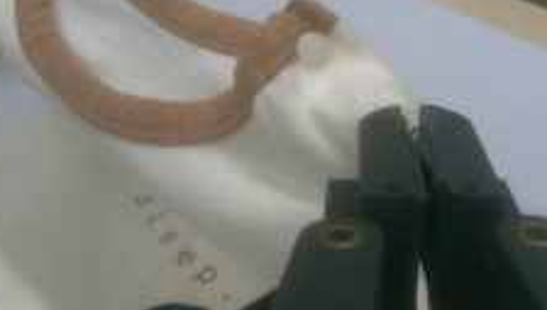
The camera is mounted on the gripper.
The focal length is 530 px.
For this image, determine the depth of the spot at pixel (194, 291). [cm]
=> Close to 23.9cm.
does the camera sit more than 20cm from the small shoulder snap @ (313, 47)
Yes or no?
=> No
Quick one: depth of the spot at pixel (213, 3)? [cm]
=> The depth is 41.6cm.
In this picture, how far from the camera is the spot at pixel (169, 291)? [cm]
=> Somewhere near 24.0cm.
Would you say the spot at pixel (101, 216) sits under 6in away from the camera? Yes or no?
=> No
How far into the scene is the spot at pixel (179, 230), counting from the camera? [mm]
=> I'd say 263mm.
